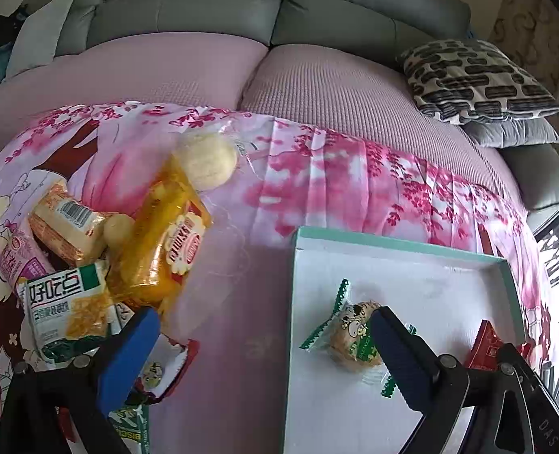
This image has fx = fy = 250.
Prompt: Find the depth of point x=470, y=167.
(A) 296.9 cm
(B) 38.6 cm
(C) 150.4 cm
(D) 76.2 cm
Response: B

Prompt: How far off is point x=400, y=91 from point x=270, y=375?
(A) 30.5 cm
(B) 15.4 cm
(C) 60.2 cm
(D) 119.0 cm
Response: C

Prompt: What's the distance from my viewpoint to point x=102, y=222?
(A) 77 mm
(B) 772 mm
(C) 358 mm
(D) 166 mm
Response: D

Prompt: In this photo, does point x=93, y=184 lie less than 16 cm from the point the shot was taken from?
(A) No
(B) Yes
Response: A

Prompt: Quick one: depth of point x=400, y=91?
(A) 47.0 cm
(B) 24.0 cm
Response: A

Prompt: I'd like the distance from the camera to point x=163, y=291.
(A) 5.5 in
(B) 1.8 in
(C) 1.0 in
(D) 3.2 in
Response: A

